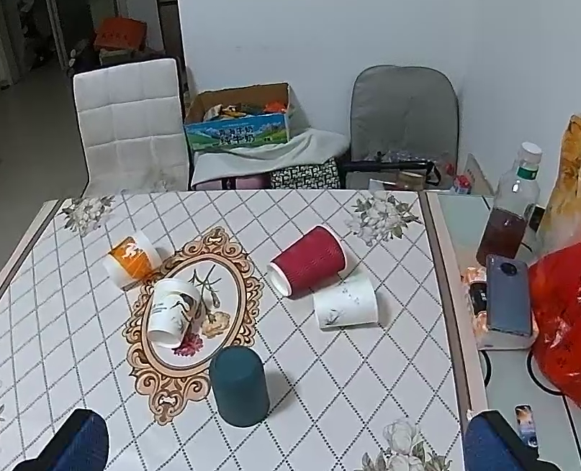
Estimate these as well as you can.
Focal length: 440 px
Operator: Report the depth value at the orange cup seen at (x=133, y=257). Report lengths in inches. Answer in JSON.
Robot: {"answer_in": 30}
Operator: Report the depth value at the white printed cup seen at (x=176, y=310). Report lengths in inches. Answer in JSON.
Robot: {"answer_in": 27}
Operator: What's the distance from my viewpoint to the surface at (x=125, y=394), in inches? Answer in JSON.
Robot: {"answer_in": 24}
Operator: Tell me how far into the scene the red cup seen at (x=313, y=259) sits, measured from the camera. Report lengths in inches. Answer in JSON.
Robot: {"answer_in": 29}
Operator: Roughly how far is the surface at (x=558, y=257) from the surface at (x=541, y=366) in the actual scene, in inches? Answer in JSON.
Robot: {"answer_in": 7}
Operator: What's the distance to the dark teal cup seen at (x=239, y=385) from the camera position, in inches? Answer in JSON.
Robot: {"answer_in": 21}
Operator: In terms of distance from the camera, does the surface at (x=558, y=257) exceed the bottle seen at (x=507, y=209)? Answer in JSON.
Robot: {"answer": false}
